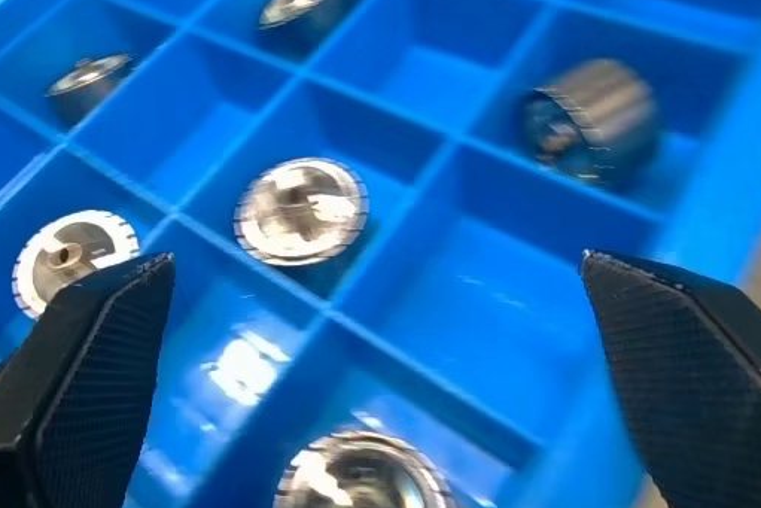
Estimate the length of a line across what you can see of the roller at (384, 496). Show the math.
Physical span ≈ 4.0 cm
Endpoints: (276, 496), (451, 496)
Span in pixels = 451 - 276 = 175 px
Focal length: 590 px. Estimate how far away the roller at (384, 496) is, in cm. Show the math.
Distance = focal length × physical span / span in pixels = 590 × 4.0 / 175 = 13.5 cm
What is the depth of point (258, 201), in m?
0.185
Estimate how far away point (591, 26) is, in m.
0.181
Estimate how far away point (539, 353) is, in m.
0.167
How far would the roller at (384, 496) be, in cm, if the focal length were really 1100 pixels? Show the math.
Distance = focal length × physical span / span in pixels = 1100 × 4.0 / 175 = 25.1 cm
